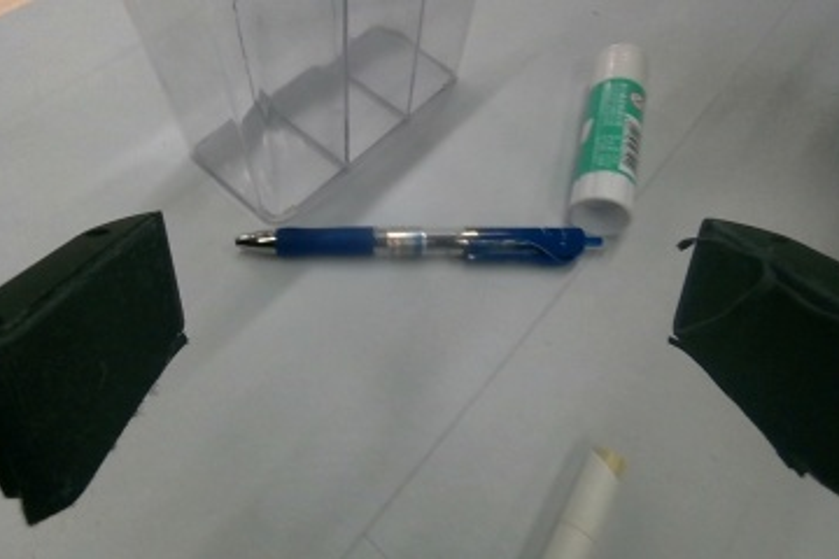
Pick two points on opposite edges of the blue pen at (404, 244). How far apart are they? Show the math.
True size ≈ 13.9 cm
Endpoints: (236, 243), (586, 247)
Size in the image = √((586 - 236)² + (247 - 243)²) = 350 px
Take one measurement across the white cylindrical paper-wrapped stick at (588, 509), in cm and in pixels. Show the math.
True size ≈ 1.2 cm
Endpoints: (570, 501), (604, 516)
Size in the image = √((604 - 570)² + (516 - 501)²) = 37 px
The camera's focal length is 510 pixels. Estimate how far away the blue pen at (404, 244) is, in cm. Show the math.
Depth = focal length · true size / size in the image = 510 · 13.9 / 350 = 20.3 cm
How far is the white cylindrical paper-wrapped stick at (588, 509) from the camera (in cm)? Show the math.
Depth = focal length · true size / size in the image = 510 · 1.2 / 37 = 16.5 cm
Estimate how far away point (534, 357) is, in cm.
19.0
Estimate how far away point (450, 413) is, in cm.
17.9
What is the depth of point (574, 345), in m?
0.19
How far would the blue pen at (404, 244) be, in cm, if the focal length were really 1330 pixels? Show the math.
Depth = focal length · true size / size in the image = 1330 · 13.9 / 350 = 52.8 cm
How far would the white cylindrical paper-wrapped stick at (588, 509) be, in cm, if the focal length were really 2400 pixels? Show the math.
Depth = focal length · true size / size in the image = 2400 · 1.2 / 37 = 77.8 cm
